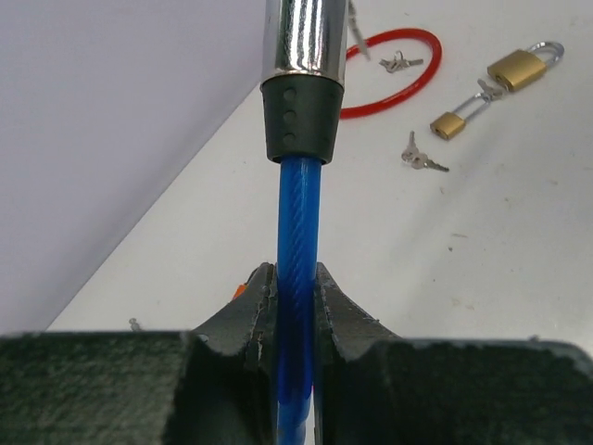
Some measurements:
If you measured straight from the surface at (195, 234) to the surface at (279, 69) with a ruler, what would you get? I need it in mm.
Approximately 465 millimetres.

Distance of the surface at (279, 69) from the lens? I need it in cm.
Approximately 9.9 centimetres.

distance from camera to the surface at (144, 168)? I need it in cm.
Approximately 63.1 centimetres.

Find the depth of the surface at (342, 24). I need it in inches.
Approximately 4.1 inches.

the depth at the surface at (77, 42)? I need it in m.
Approximately 0.504 metres.

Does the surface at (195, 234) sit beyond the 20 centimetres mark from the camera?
Yes.

